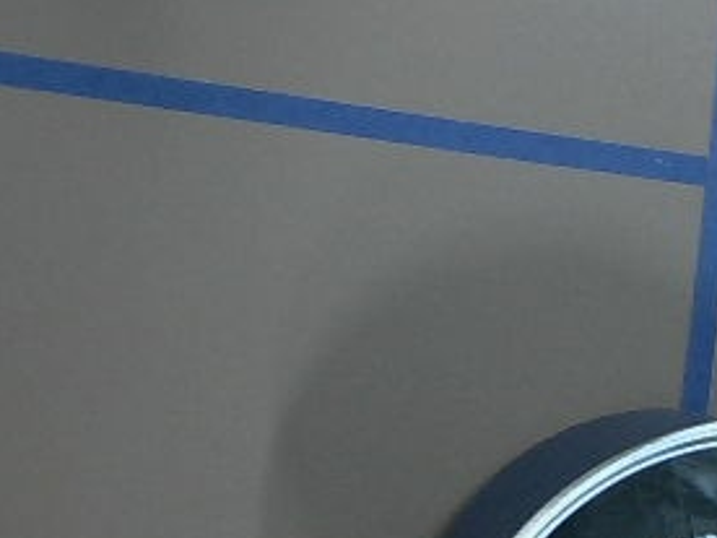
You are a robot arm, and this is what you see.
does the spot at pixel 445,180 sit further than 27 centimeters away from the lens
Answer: Yep.
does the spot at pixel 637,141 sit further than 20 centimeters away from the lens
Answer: Yep.
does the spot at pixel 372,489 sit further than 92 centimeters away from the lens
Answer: Nope.
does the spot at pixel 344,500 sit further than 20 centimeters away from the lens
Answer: Yep.
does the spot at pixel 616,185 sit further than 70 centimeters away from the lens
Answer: Nope.
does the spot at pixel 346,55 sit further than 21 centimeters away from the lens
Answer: Yep.
